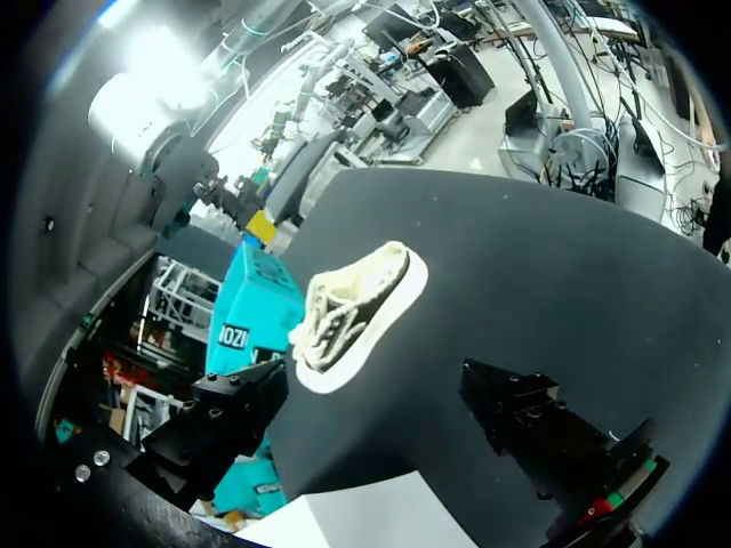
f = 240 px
How much farther than the spot at (404, 147) is the spot at (356, 118) from the camera in feet? Tell me briefly.
Answer:
Roughly 2.7 feet.
depth check: the spot at (427, 484) vs the spot at (430, 207), which is farther
Tell me briefly.
Answer:
The spot at (430, 207) is further.
Say how far the spot at (404, 147) is from the spot at (366, 320). In feet, please. Tell me briefly.
Answer:
Roughly 6.9 feet.
How far is it from the spot at (430, 207) over to the spot at (356, 118) in feet? Tell me briefly.
Answer:
That's roughly 10.6 feet.
Depth check: is the spot at (366, 320) in front of the spot at (460, 114) from the camera's point of view? (yes/no)
Answer:
yes
How far is the spot at (455, 127) from me, looking through this camera in feet? Tell me briefly.
Answer:
5.5 feet, roughly.
